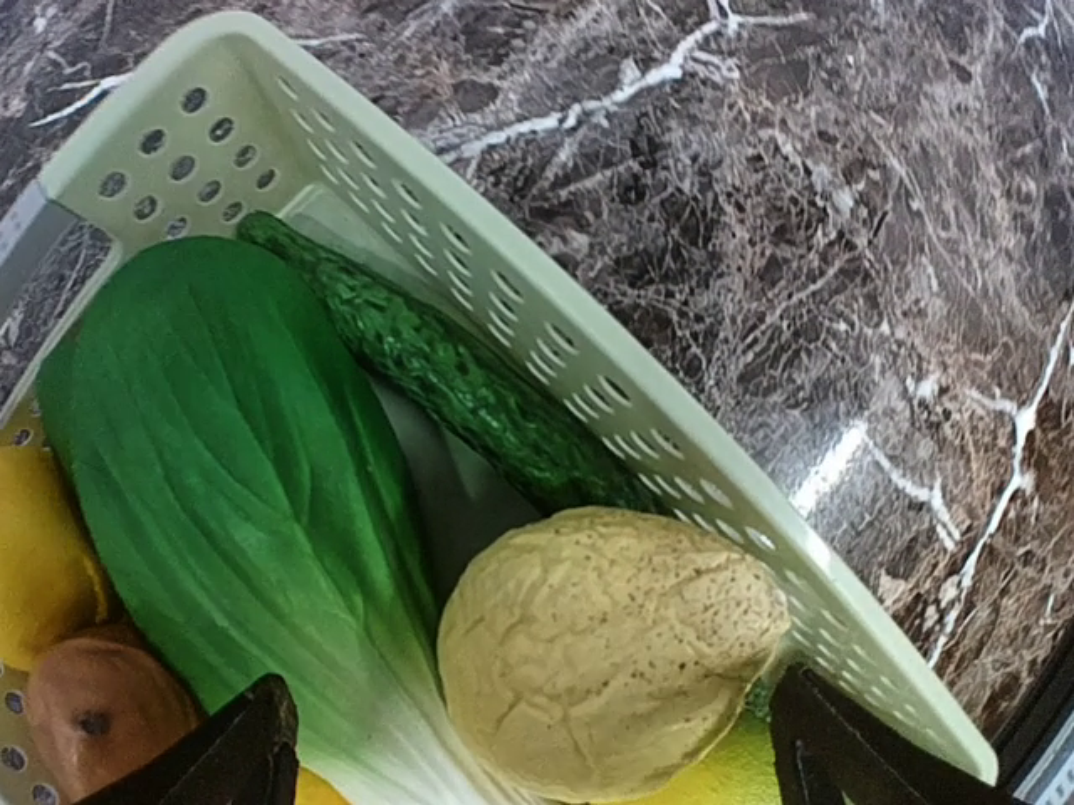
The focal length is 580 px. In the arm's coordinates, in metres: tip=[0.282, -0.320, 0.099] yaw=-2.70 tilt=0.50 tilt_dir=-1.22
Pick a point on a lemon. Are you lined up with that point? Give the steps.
Lemon: at (54, 582)
Spot straight below the gripper: (534, 696)
Error right in the picture ≈ -0.126 m
Error up in the picture ≈ 0.011 m
Picture right, in the arm's axes = (cos(yaw), sin(yaw)) = (cos(-2.70), sin(-2.70)) = (-0.904, -0.427)
Picture up, in the arm's axes = (-sin(yaw), cos(yaw)) = (0.427, -0.904)
Move = error right × picture right + error up × picture up = -0.126 × (-0.904, -0.427) + 0.011 × (0.427, -0.904) = (0.119, 0.044) m
New position = tip + move = (0.282, -0.320) + (0.119, 0.044) = (0.401, -0.276) m
Length of the move = √(0.119² + 0.044²) = 0.127 m
Lined up (within 0.02 m)? 0.127 ≥ 0.02, so no
